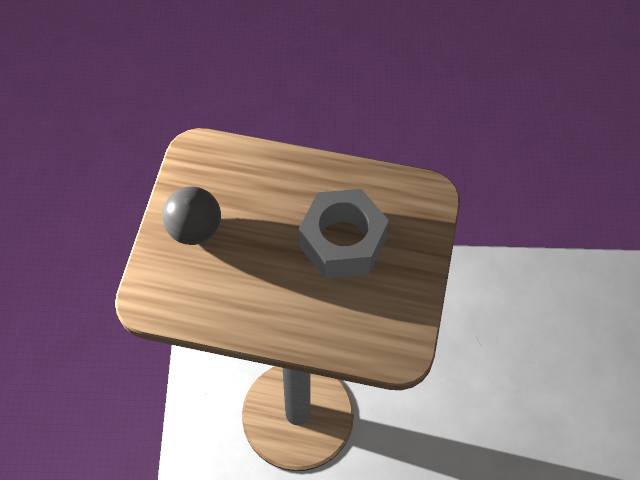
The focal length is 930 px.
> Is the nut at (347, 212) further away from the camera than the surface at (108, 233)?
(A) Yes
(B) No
(B) No
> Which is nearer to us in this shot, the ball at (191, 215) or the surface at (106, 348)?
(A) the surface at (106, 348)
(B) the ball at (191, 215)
(B) the ball at (191, 215)
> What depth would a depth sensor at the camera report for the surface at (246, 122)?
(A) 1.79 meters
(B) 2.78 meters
(A) 1.79 meters
